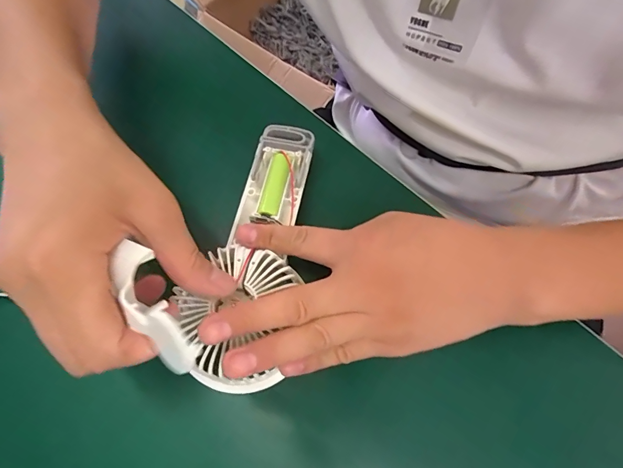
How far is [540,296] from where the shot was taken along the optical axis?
0.687 feet

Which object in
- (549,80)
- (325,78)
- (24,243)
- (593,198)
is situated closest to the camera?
(24,243)

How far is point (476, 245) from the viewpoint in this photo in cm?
22.1

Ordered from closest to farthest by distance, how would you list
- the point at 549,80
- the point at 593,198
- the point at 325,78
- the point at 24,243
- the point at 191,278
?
the point at 24,243 < the point at 191,278 < the point at 549,80 < the point at 593,198 < the point at 325,78

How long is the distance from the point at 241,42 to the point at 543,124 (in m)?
0.884

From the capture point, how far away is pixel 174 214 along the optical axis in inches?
7.83

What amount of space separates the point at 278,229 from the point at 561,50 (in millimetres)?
194

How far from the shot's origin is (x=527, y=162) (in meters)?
0.284

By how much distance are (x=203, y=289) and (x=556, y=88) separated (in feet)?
0.782

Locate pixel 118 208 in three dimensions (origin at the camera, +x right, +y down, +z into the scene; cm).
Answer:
(-8.7, -1.2, 17.7)

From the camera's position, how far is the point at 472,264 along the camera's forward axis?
0.216 metres

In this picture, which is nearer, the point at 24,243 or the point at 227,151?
the point at 24,243

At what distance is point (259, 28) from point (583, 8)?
48.68 inches

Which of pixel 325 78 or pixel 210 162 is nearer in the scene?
pixel 210 162

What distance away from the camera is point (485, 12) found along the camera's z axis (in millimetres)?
237

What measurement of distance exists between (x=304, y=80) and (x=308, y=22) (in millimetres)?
530

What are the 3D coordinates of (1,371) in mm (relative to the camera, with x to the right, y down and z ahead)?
(-201, 89, 254)

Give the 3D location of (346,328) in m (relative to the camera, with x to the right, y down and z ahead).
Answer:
(0.019, 0.051, 0.213)

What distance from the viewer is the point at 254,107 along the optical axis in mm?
422

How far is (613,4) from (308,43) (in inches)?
45.80

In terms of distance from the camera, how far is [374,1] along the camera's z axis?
0.250 m

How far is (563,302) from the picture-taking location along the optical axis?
0.688 feet

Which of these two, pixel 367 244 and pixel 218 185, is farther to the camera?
pixel 218 185
